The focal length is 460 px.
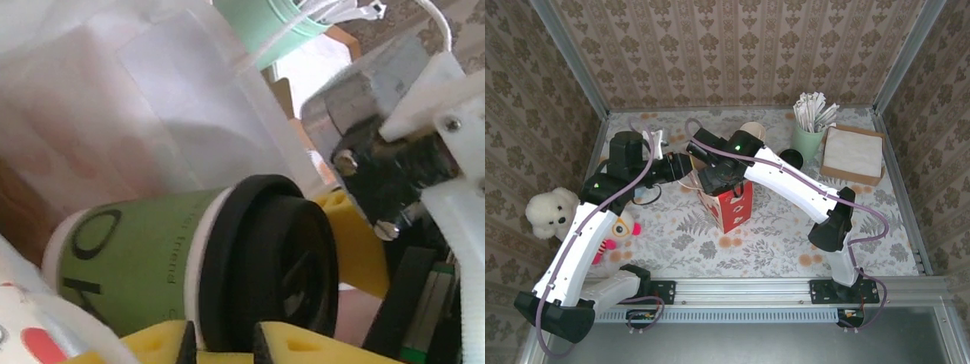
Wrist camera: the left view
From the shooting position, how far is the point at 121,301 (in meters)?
0.17

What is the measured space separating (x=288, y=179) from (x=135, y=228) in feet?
0.22

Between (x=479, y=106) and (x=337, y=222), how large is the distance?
0.12m

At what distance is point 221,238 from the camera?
0.16 metres

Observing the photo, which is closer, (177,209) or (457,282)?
(457,282)

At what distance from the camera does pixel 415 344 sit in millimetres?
119

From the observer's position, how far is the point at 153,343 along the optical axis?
3.18 inches

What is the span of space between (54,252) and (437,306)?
0.529ft

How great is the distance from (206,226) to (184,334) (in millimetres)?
76

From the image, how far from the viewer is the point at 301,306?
17.5 cm

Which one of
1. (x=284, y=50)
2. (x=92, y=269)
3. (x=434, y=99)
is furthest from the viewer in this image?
(x=284, y=50)

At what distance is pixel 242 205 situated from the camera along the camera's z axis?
166mm

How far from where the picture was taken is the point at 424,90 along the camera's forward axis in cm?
10.1

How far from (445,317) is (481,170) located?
55 mm

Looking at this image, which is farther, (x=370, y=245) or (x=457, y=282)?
(x=370, y=245)

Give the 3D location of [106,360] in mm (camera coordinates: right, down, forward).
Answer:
(-22, 28, 71)

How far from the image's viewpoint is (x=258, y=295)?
0.15 metres

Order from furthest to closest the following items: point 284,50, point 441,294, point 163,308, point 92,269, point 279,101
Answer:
point 279,101
point 284,50
point 92,269
point 163,308
point 441,294

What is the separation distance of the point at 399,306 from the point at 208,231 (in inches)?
2.52

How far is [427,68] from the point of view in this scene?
0.378ft

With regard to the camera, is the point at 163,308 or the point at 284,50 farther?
the point at 284,50

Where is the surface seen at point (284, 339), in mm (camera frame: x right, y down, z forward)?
(7, 28, 81)

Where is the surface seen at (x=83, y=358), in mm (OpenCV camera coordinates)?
(-26, 29, 73)
